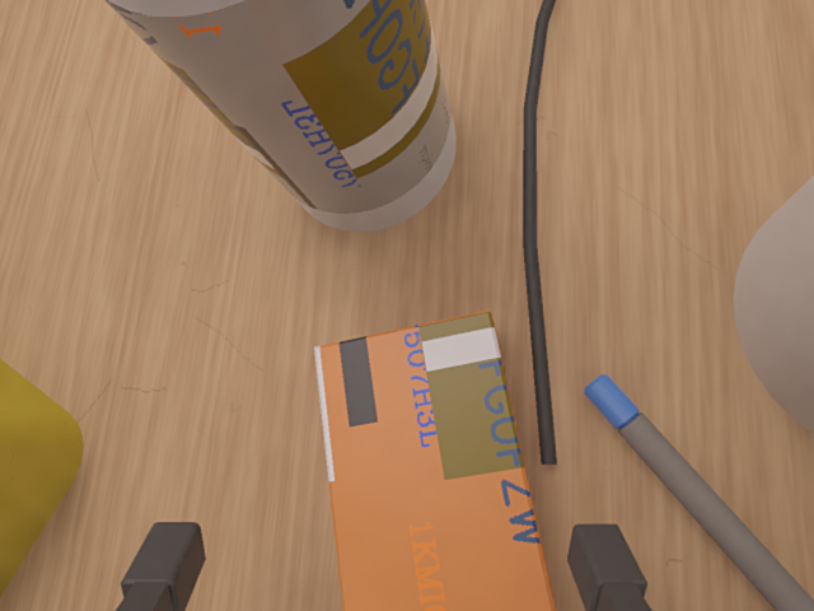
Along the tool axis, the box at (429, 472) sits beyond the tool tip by 0.7 inches.
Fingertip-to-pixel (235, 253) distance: 4.5 inches.
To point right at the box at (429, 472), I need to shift 0.4 inches right and 0.1 inches up.
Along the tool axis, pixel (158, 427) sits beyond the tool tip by 2.5 inches.
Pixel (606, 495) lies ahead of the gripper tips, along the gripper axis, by 1.0 inches.
